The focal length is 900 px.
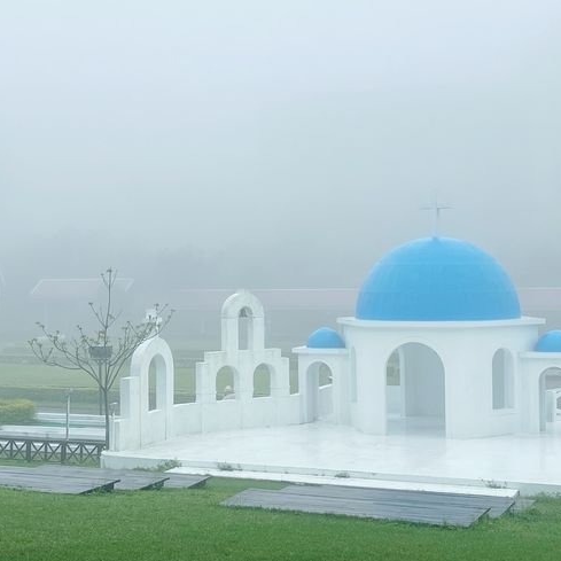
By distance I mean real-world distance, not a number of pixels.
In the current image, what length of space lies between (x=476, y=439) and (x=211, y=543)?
12.8m

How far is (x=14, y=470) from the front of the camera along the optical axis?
50.3 ft

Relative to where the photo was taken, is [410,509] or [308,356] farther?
[308,356]

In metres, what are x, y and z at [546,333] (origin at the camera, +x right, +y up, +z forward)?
(6.87, -1.37, 23.43)

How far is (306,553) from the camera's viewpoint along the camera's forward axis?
10250 millimetres

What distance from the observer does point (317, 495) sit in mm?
14209

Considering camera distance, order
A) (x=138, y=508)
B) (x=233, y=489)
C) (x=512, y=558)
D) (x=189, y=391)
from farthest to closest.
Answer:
(x=189, y=391)
(x=233, y=489)
(x=138, y=508)
(x=512, y=558)

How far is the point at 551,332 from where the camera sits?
23249 mm

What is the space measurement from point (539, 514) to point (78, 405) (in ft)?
83.3

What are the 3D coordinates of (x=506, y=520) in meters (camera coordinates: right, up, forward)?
(3.39, -3.60, 13.53)

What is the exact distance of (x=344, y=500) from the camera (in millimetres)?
13714

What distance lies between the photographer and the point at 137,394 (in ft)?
68.0

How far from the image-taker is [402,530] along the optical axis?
12068mm

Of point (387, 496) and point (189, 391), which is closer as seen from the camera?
point (387, 496)

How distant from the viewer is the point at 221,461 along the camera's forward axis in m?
19.3

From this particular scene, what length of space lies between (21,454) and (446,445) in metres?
10.3

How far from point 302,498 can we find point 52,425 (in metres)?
18.2

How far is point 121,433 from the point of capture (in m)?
20.3

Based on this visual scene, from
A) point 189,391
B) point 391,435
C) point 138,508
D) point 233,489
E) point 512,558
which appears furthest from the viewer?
point 189,391

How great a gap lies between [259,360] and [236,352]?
79cm

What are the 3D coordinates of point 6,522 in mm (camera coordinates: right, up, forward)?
(-3527, -3116, 11424)

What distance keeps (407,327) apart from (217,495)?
885 cm

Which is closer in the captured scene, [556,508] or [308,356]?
[556,508]
